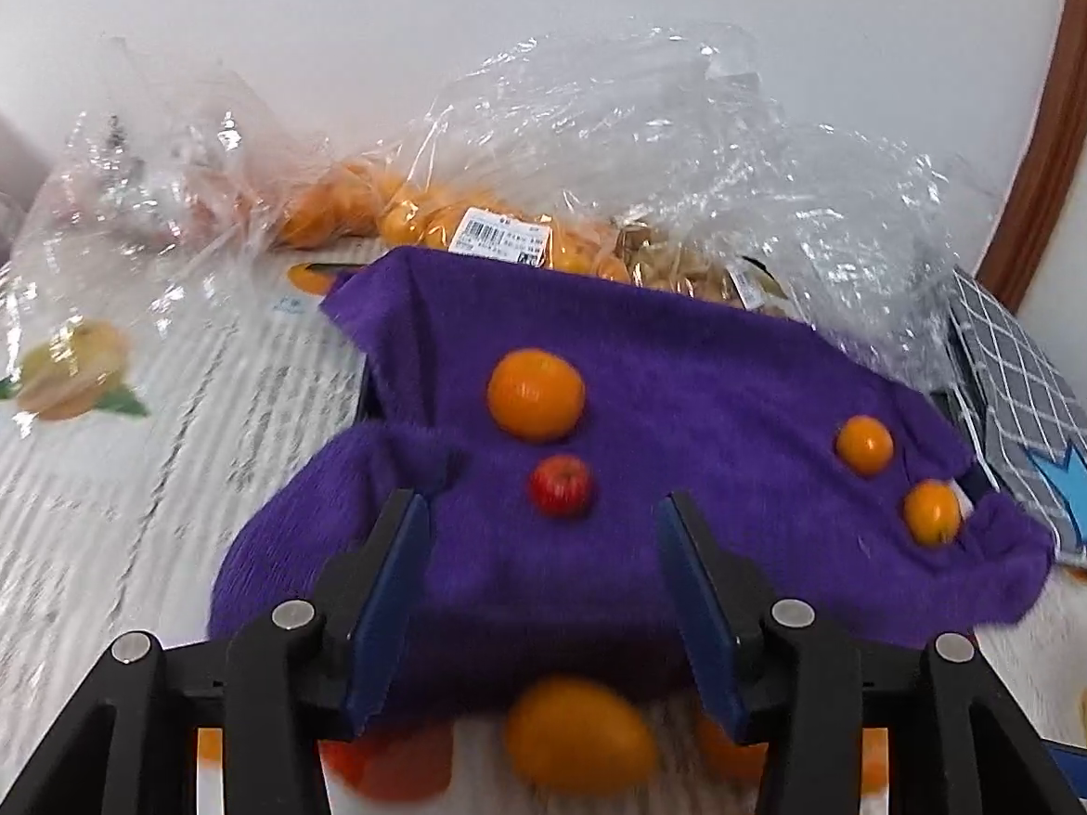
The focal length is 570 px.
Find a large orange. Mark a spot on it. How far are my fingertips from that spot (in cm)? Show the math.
Where the fingertips would meet: at (541, 506), depth ≈ 13.1 cm
Large orange: at (533, 394), depth ≈ 22.6 cm
Forward = object depth − fingertip depth = 22.6 − 13.1 = 9.5 cm
Right of the fingertips ≈ -0.4 cm
Down from the fingertips ≈ -2.0 cm
Total distance = √(forward² + right² + down²) = √(9.5² + (-0.4)² + (-2.0)²) = 9.7 cm
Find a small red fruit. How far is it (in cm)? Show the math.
Location: (559, 483)
Opposite edges: (527, 485), (592, 485)
Size in the image = 592 − 527 = 65 px
True size ≈ 2.4 cm
Distance = focal length × true size ÷ size in the image = 570 × 2.4 ÷ 65 = 21.0 cm
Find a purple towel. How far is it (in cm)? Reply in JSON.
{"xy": [729, 407], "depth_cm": 29.9}
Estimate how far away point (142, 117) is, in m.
0.238
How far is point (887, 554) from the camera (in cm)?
22.7
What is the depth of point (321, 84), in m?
0.385
